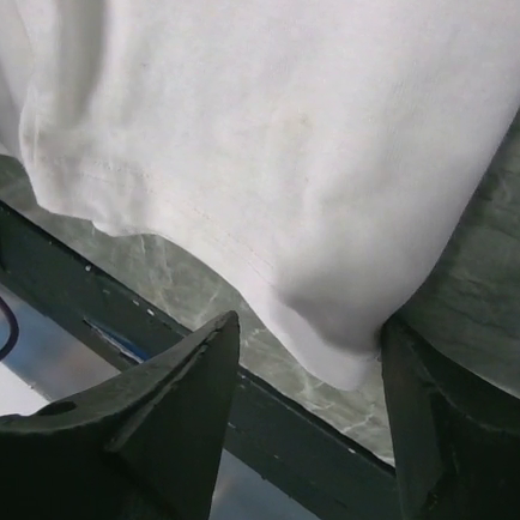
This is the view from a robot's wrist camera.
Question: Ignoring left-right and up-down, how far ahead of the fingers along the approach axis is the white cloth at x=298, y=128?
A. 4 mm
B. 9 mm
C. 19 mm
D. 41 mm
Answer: C.

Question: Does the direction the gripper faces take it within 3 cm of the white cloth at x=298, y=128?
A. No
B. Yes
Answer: A.

